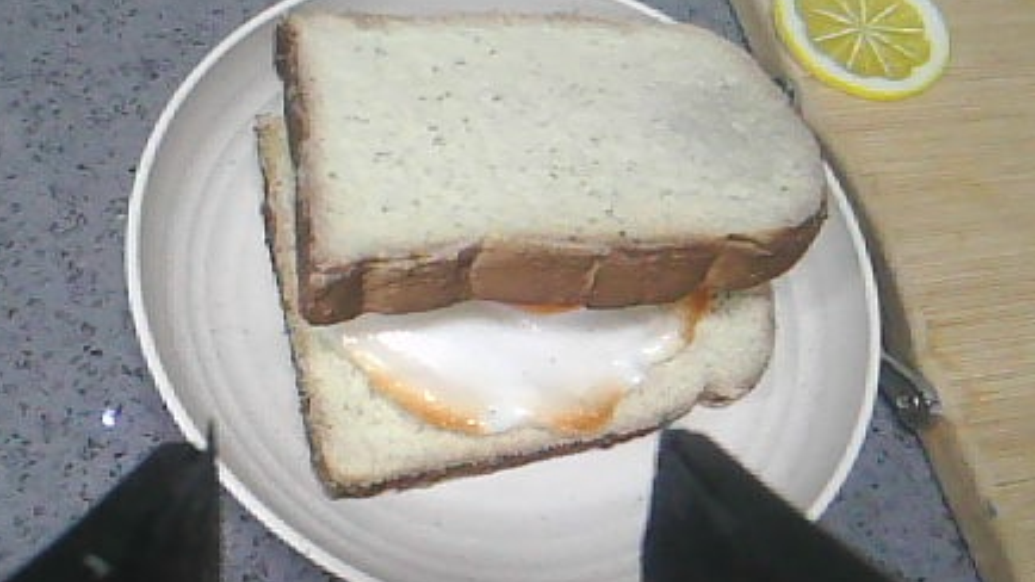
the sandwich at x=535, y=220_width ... 14cm
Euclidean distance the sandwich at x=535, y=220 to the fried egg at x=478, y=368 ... 4cm
